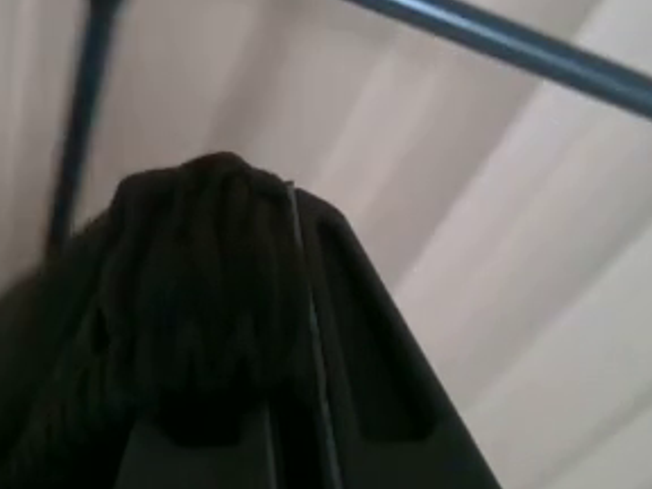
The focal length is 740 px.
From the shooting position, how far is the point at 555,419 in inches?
42.95

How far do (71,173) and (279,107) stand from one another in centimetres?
35.8

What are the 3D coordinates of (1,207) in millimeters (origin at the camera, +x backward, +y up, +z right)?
(-922, 50, -427)

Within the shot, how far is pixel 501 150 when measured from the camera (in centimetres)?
76.1

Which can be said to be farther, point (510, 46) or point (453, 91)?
point (453, 91)

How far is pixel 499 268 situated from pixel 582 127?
20.6 cm

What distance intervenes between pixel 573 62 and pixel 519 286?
56.3cm

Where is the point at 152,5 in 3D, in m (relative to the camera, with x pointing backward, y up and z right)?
(-0.668, 0.222, -0.160)

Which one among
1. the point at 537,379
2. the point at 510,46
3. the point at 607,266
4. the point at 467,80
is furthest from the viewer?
the point at 537,379

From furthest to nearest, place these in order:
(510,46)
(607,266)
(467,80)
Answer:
(607,266) → (467,80) → (510,46)

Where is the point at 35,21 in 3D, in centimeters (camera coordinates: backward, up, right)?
(-71.9, 22.9, -29.7)

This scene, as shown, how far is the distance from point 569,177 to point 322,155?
24.6 centimetres

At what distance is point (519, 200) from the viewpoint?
80.6 centimetres

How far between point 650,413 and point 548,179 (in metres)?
0.446

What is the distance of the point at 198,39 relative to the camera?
2.354 ft

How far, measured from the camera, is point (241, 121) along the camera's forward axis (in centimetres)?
79.1

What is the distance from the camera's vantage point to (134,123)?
76.7 cm

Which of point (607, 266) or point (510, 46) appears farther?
point (607, 266)

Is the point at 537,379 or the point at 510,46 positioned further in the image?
the point at 537,379

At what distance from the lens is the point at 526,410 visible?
1087 millimetres

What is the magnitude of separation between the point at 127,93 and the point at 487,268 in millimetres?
451

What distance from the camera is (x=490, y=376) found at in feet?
3.395

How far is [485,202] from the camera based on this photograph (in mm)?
811
